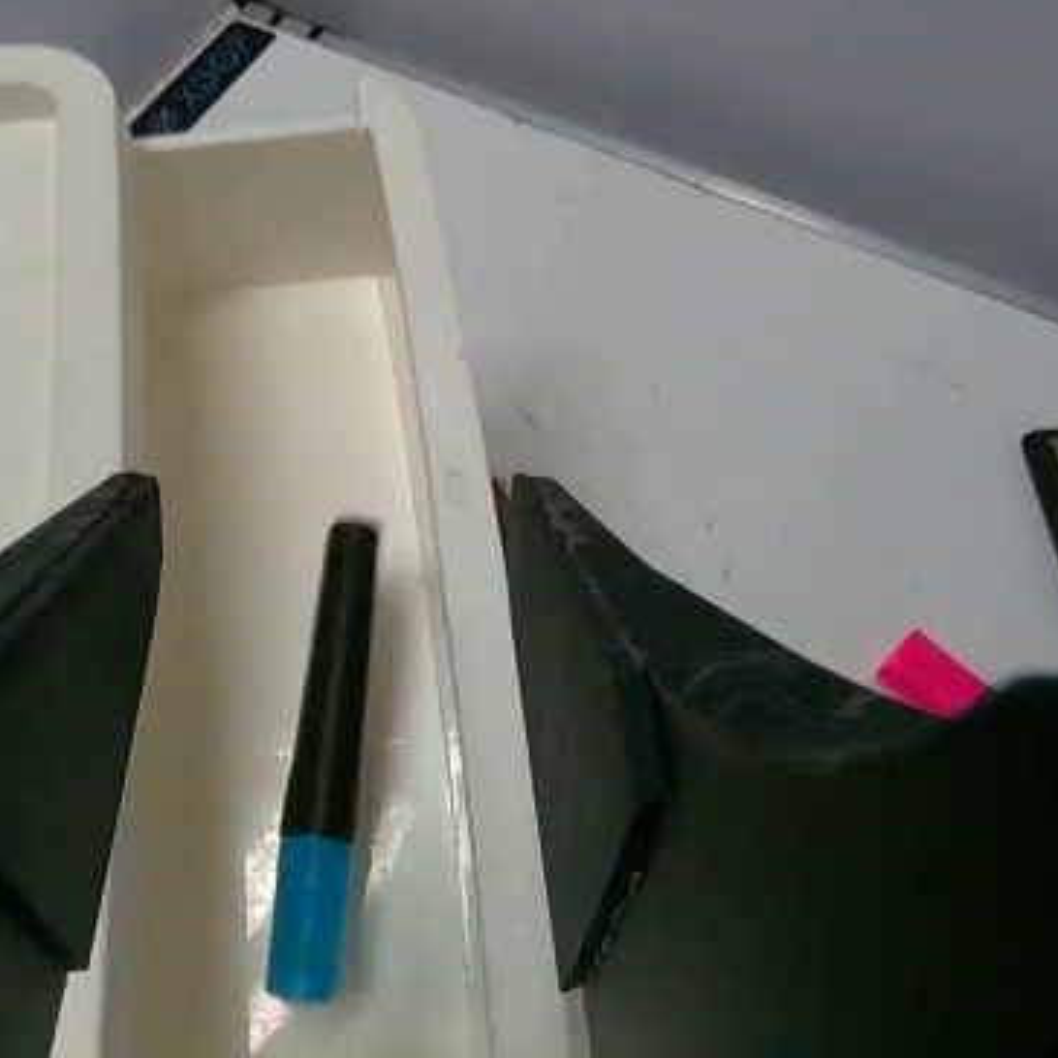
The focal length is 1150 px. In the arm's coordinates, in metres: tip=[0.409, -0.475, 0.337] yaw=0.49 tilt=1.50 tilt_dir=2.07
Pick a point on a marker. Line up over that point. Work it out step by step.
Marker: pixel (306, 969)
Spot straight below the gripper: (391, 811)
Gap right in the picture ~ -0.018 m
Gap up in the picture ~ -0.036 m
Picture right, in the arm's axes = (cos(yaw), sin(yaw)) = (cos(0.49), sin(0.49)) = (0.882, 0.471)
Picture up, in the arm's axes = (-sin(yaw), cos(yaw)) = (-0.471, 0.882)
Move = gap right * picture right + gap up * picture up = -0.018 * (0.882, 0.471) + (-0.036) * (-0.471, 0.882) = (0.001, -0.040) m
New position = tip + move = (0.409, -0.475) + (0.001, -0.040) = (0.410, -0.515) m
Distance to move = sqrt(0.001**2 + (-0.040)**2) = 0.040 m
Lined up already (within 0.02 m)? 0.040 >= 0.02, so no
